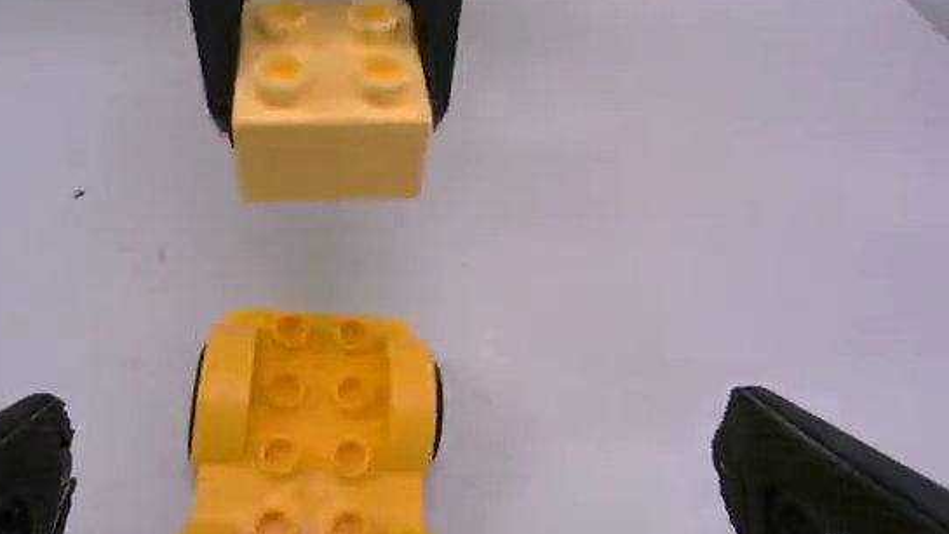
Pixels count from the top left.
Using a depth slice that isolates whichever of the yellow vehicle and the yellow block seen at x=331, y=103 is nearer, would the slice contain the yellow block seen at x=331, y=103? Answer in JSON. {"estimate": "yes"}
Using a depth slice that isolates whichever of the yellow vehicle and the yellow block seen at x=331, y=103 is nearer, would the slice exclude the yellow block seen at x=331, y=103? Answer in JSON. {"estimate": "no"}
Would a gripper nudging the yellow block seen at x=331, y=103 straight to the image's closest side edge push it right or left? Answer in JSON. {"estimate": "left"}
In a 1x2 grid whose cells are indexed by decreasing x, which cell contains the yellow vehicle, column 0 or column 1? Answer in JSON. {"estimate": "column 1"}
